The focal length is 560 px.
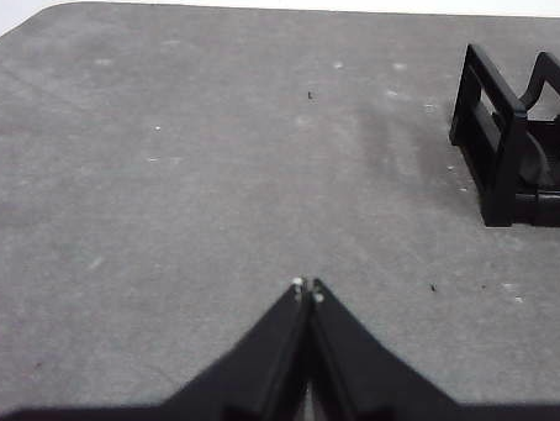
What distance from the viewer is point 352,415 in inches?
3.01

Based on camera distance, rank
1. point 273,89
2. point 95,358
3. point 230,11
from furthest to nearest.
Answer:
point 230,11 > point 273,89 > point 95,358

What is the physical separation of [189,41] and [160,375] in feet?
1.50

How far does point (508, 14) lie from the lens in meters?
0.74

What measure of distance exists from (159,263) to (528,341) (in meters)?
0.20

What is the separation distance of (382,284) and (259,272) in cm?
6.9

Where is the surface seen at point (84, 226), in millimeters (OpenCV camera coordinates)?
(-118, 9, 348)

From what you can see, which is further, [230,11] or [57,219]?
[230,11]

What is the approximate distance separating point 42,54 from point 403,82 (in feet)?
1.22

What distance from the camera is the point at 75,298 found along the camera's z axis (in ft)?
0.98

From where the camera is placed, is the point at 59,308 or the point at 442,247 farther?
the point at 442,247

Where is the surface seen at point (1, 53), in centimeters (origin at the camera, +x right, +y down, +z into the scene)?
(-28.6, -16.2, 58.8)

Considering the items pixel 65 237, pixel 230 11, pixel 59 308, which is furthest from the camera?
pixel 230 11

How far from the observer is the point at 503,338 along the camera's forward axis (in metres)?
0.28

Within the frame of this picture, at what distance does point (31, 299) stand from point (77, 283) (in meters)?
0.02

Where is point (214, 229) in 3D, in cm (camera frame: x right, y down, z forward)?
(-4.1, 1.1, 34.8)

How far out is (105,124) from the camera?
46.2 cm

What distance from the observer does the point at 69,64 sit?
567 mm

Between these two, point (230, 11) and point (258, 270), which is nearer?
point (258, 270)

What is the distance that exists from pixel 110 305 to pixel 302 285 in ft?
0.64

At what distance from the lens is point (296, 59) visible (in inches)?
23.27

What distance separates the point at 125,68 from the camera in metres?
0.56

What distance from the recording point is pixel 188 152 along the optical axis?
42.5 cm
